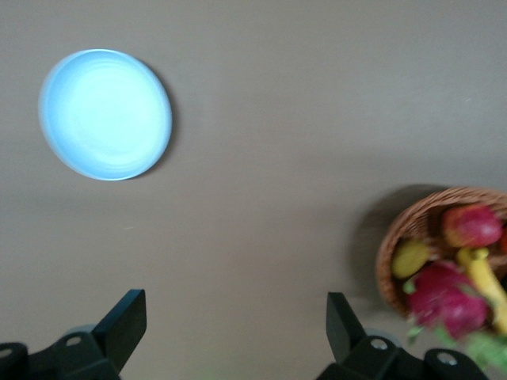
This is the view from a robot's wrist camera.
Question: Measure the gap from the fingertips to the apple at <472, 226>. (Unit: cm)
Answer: 43.4

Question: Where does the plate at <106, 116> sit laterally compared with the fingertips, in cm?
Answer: 22.9 to the left

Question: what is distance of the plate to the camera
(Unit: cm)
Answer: 48.8

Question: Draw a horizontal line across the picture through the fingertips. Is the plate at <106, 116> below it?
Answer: no

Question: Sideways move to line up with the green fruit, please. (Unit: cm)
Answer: 24.9 to the right

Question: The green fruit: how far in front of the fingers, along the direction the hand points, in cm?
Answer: 30.3

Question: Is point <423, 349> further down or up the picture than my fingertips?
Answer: down

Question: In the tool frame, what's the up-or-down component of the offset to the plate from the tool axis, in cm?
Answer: 15.6 up

